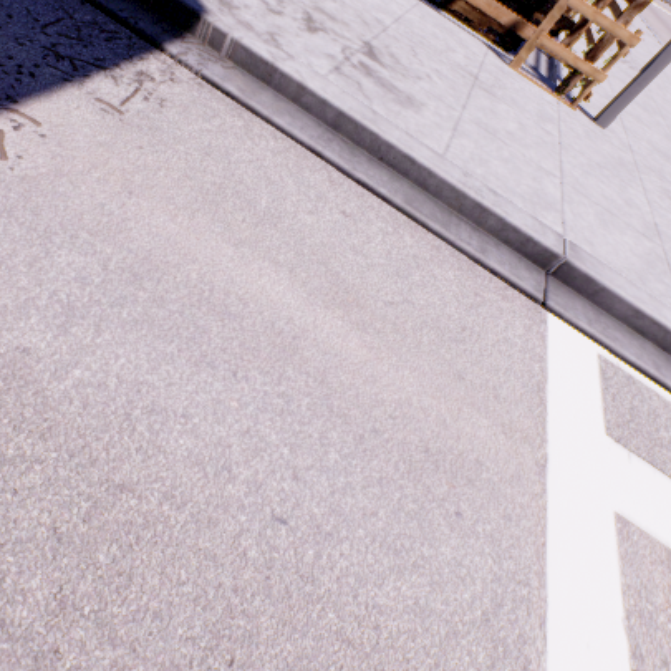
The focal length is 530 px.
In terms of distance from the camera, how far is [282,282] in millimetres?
3069

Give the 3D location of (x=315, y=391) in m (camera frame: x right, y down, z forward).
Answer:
(-0.11, 0.27, 2.74)

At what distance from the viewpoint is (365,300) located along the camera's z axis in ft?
11.0

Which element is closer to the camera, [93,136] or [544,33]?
[93,136]

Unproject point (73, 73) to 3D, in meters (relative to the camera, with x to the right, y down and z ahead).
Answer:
(-1.76, -1.76, 3.21)

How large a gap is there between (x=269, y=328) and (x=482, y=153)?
10.9ft

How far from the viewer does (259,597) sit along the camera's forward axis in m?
2.06

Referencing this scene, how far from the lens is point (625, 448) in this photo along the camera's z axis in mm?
3786

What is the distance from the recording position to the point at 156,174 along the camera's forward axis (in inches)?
120

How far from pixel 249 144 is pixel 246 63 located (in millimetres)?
978

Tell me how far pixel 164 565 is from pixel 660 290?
4.79m

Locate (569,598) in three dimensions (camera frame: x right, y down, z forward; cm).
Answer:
(108, 122, 281)

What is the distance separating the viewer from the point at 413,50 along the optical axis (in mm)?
6026

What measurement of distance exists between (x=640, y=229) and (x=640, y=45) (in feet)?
51.8

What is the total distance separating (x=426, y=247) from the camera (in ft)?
13.3

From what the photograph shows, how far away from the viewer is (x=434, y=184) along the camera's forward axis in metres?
4.37

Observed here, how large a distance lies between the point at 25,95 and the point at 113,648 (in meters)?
2.92

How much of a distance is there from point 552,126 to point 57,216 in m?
6.23

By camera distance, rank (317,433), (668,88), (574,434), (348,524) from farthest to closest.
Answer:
1. (668,88)
2. (574,434)
3. (317,433)
4. (348,524)

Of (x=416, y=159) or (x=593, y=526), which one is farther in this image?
(x=416, y=159)

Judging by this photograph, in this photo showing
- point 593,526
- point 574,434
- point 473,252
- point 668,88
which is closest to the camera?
point 593,526

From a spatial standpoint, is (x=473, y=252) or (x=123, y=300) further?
(x=473, y=252)

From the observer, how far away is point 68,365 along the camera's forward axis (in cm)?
215
